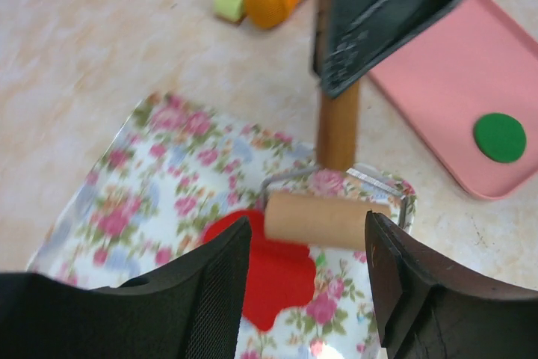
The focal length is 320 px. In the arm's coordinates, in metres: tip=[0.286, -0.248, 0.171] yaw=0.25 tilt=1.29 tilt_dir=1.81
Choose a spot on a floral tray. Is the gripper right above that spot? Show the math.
Floral tray: pixel (189, 160)
Going straight down, the gripper lands at: (305, 271)
Offset right in the image ≈ -0.117 m
Offset up in the image ≈ 0.105 m
Image right, in the arm's axes = (cos(yaw), sin(yaw)) = (cos(0.25), sin(0.25)) = (0.969, 0.247)
Image up, in the arm's axes = (-sin(yaw), cos(yaw)) = (-0.247, 0.969)
Move = offset right × image right + offset up × image up = -0.117 × (0.969, 0.247) + 0.105 × (-0.247, 0.969) = (-0.139, 0.073) m
Target = tip + move = (0.286, -0.248) + (-0.139, 0.073) = (0.147, -0.175) m
Length of the move = √((-0.139)² + 0.073²) = 0.157 m
Lined up (within 0.02 m)? 0.157 ≥ 0.02, so no
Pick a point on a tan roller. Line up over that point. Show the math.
Tan roller: pixel (308, 220)
Going straight down, the gripper lands at: (305, 271)
Offset right in the image ≈ 0.000 m
Offset up in the image ≈ 0.029 m
Image right, in the arm's axes = (cos(yaw), sin(yaw)) = (cos(0.25), sin(0.25)) = (0.969, 0.247)
Image up, in the arm's axes = (-sin(yaw), cos(yaw)) = (-0.247, 0.969)
Move = offset right × image right + offset up × image up = 0.000 × (0.969, 0.247) + 0.029 × (-0.247, 0.969) = (-0.007, 0.028) m
Target = tip + move = (0.286, -0.248) + (-0.007, 0.028) = (0.279, -0.220) m
Length of the move = √((-0.007)² + 0.028²) = 0.029 m
Lined up already (within 0.02 m)? 0.029 ≥ 0.02, so no
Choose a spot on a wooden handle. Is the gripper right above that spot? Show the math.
Wooden handle: pixel (336, 140)
Going straight down, the gripper lands at: (305, 271)
Offset right in the image ≈ 0.016 m
Offset up in the image ≈ 0.063 m
Image right, in the arm's axes = (cos(yaw), sin(yaw)) = (cos(0.25), sin(0.25)) = (0.969, 0.247)
Image up, in the arm's axes = (-sin(yaw), cos(yaw)) = (-0.247, 0.969)
Move = offset right × image right + offset up × image up = 0.016 × (0.969, 0.247) + 0.063 × (-0.247, 0.969) = (0.000, 0.065) m
Target = tip + move = (0.286, -0.248) + (0.000, 0.065) = (0.286, -0.183) m
Length of the move = √(0.000² + 0.065²) = 0.065 m
Lined up (within 0.02 m)? 0.065 ≥ 0.02, so no
